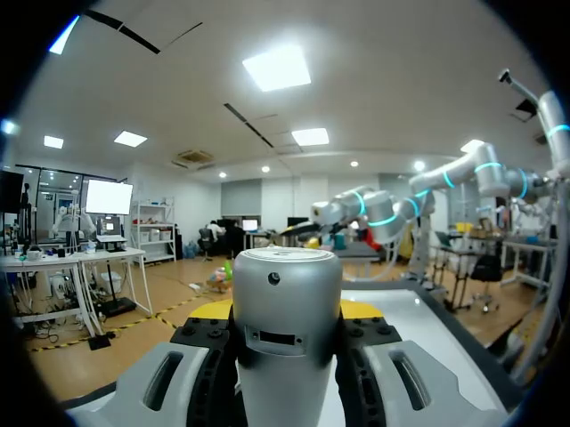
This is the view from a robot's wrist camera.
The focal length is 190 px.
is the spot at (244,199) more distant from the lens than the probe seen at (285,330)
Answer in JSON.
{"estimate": true}

